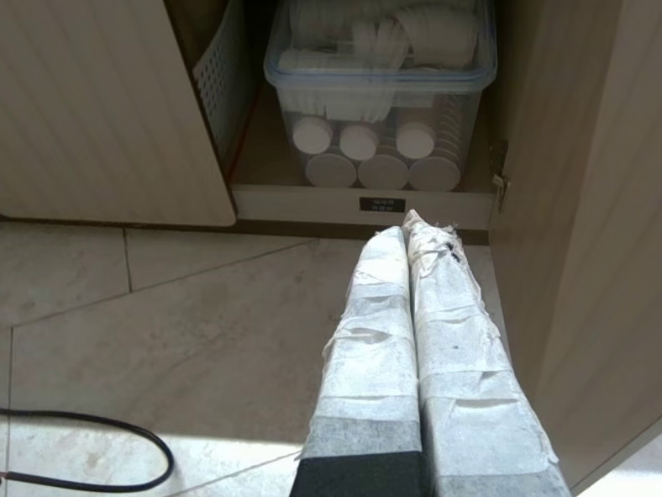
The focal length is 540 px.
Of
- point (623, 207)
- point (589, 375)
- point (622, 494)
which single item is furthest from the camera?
point (622, 494)

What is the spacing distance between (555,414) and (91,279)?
72.8cm

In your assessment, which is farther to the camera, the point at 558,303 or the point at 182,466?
the point at 182,466

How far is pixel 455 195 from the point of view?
793 mm

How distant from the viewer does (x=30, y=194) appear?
2.881 feet

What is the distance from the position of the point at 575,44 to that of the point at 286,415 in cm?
55.7

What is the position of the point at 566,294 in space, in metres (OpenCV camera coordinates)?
(0.226, 0.044, 0.502)

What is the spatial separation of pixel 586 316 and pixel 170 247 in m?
0.690

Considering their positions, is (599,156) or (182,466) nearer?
(599,156)

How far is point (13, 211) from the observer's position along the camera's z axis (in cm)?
92.0

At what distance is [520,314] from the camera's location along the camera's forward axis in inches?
25.85

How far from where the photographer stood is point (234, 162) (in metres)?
0.939

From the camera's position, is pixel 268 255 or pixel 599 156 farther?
pixel 268 255

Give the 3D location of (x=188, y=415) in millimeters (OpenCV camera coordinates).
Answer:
(-194, 230, 743)

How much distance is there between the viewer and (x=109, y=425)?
0.745 metres

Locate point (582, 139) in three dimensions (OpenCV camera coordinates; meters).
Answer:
(0.214, -0.093, 0.449)

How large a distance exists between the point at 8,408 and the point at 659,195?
0.836 m

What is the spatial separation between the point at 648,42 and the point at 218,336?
0.661 meters

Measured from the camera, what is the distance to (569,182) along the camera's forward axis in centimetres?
48.3

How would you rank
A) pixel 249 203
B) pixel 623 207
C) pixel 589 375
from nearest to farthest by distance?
pixel 623 207
pixel 589 375
pixel 249 203

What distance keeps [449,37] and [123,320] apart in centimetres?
64.1

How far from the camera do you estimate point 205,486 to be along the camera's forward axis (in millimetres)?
684

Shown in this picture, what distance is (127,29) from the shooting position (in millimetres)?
603
